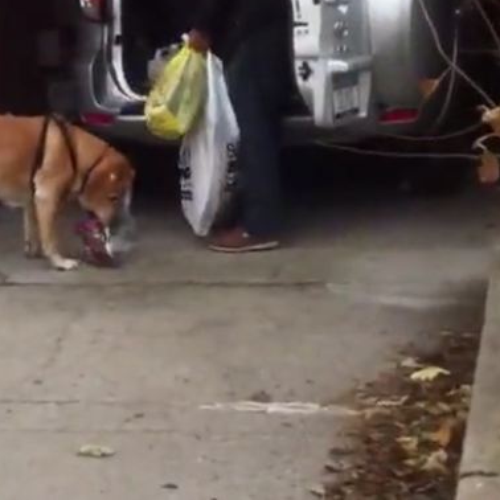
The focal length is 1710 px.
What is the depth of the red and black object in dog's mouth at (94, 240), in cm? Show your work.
Opposite edges: (89, 214), (101, 267)
Real size ≈ 25.2 cm
Size in pixels = sqrt((101 - 89)^2 + (267 - 214)^2) = 54 px
Depth = focal length * real size / size in pixels = 1710 * 25.2 / 54 = 798.0 cm
